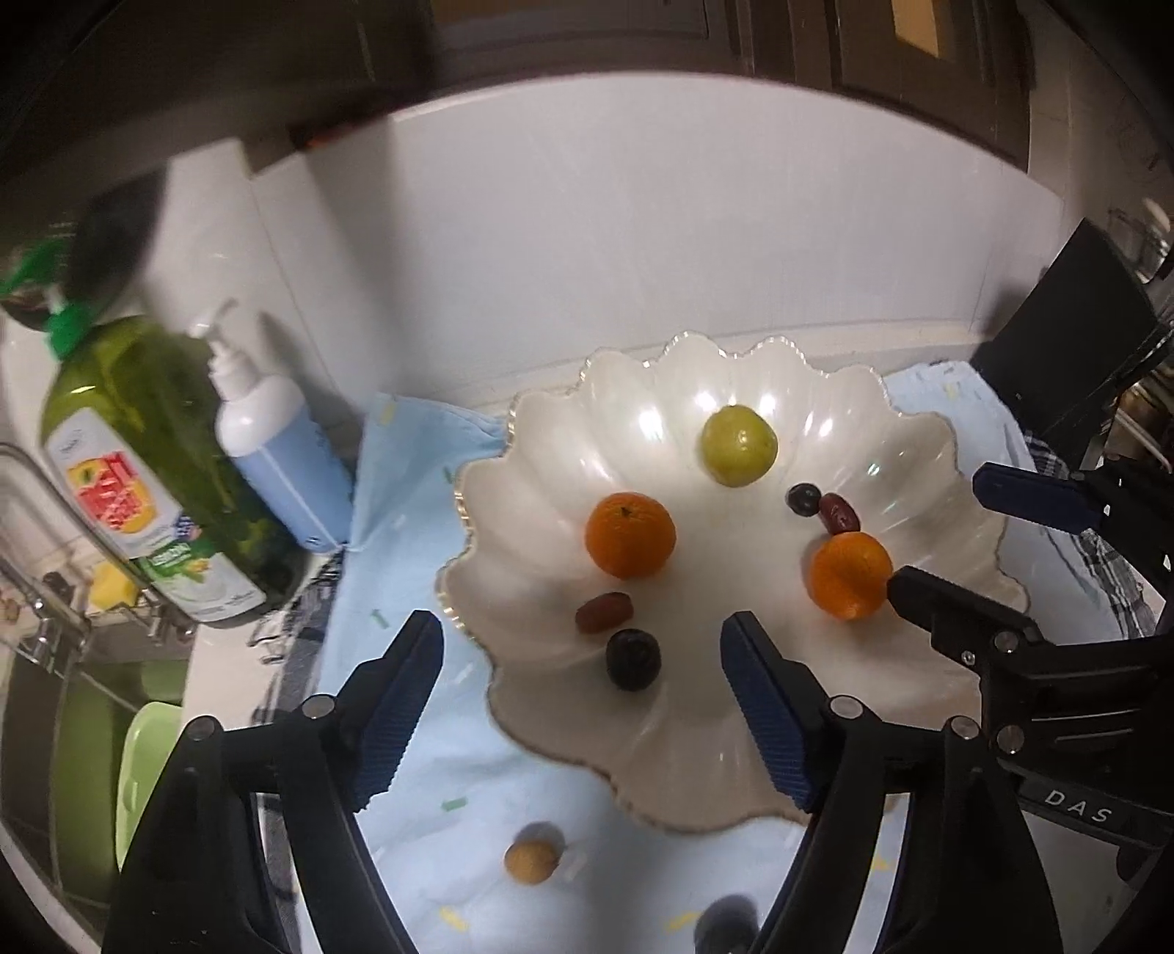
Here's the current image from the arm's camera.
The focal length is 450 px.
Q: Should I advise someone starting from the blueberry at (x=804, y=500) to search to the right in the image for the small tan fruit at (x=533, y=859)?
A: No.
Q: If the small tan fruit at (x=533, y=859) slides left in the image, does the sideways gap between it and the blueberry at (x=804, y=500) get smaller?
A: No.
Q: If this photo were mirrored horizontally, which would appear on the left, the green fruit at (x=738, y=445) or the white-and-blue pump bottle at (x=283, y=456)?
A: The green fruit.
Q: If a crop mistakenly cut the white-and-blue pump bottle at (x=283, y=456) out of the photo, which half was removed, left or right?
A: Left.
